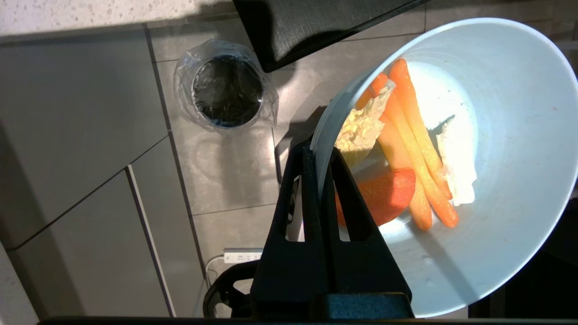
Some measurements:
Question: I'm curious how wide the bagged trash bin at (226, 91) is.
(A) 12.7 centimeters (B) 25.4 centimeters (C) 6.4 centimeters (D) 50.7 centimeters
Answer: B

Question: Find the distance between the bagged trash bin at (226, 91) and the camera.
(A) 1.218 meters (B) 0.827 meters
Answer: B

